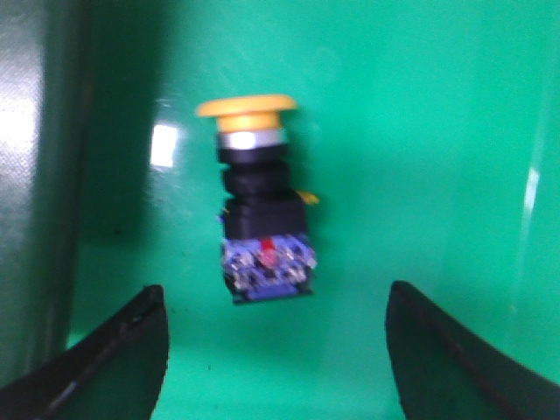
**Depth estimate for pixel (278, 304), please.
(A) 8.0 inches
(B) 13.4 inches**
A

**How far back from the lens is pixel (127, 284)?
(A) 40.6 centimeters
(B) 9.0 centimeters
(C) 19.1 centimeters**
C

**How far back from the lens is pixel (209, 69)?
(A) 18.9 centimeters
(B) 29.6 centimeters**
A

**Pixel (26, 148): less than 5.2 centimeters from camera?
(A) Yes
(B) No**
B

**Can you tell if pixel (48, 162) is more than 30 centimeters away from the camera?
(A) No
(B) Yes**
A

